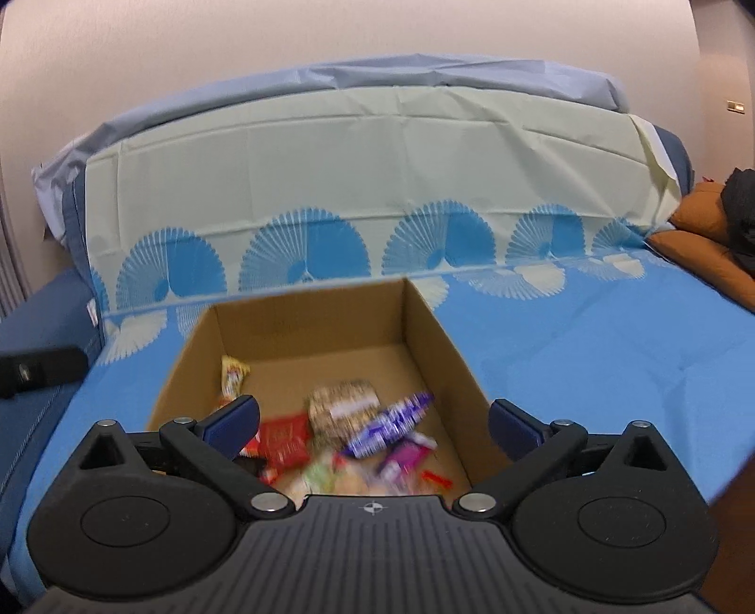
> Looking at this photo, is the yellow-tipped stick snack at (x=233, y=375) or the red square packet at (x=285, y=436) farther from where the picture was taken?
yellow-tipped stick snack
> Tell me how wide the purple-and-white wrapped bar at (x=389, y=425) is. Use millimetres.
34
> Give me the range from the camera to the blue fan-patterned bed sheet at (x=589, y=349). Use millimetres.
483
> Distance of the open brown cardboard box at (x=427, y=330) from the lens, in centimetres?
39.9
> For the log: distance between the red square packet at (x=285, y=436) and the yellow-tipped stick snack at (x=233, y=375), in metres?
0.132
